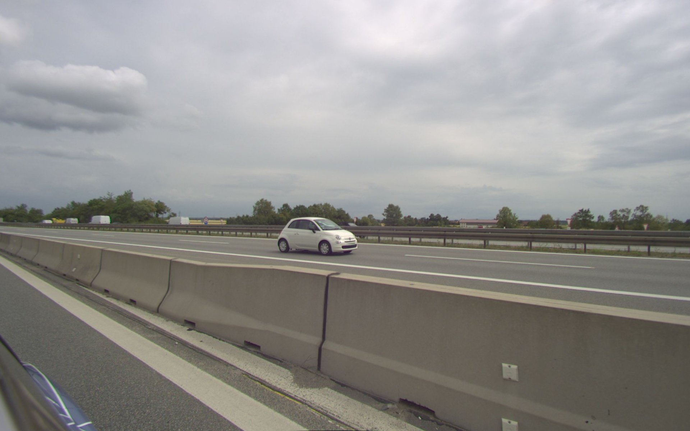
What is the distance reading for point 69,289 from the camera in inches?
305

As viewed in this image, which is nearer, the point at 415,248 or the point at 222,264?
the point at 222,264

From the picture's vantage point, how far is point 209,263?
1235 centimetres

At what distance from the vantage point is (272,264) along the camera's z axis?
38.2 feet

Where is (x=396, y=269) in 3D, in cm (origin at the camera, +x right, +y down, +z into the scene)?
(164, 154, 1024)

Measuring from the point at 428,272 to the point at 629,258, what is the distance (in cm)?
811

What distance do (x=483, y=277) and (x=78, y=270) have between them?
9.95 metres

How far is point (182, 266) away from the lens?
11456mm

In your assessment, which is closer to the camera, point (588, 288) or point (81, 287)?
point (588, 288)

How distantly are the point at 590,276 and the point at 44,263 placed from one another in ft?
51.2

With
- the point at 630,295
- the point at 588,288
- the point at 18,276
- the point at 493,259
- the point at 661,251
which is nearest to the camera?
the point at 630,295

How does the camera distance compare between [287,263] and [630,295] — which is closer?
[630,295]

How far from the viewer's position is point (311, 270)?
33.2ft

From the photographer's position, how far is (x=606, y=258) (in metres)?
12.6

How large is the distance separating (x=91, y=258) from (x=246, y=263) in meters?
4.55

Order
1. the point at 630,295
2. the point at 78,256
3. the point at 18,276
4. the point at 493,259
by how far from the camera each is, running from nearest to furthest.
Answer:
the point at 630,295
the point at 78,256
the point at 18,276
the point at 493,259

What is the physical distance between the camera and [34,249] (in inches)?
507

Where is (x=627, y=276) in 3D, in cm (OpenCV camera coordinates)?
(718, 149, 894)

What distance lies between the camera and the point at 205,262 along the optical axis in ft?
40.8

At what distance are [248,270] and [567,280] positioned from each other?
818 centimetres

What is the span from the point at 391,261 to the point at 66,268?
9474 millimetres

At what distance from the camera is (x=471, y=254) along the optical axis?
1450 centimetres

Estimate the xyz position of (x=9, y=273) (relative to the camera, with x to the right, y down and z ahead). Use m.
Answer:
(-9.31, 1.63, 10.10)
